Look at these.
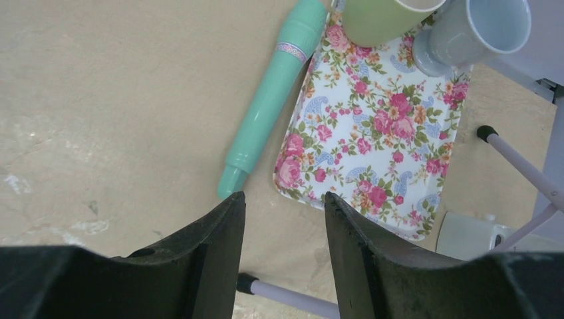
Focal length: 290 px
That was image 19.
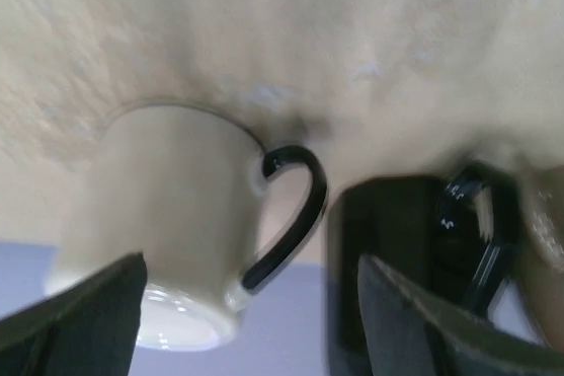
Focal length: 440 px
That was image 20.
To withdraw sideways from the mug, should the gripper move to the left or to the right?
right
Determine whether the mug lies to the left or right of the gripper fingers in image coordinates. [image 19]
right
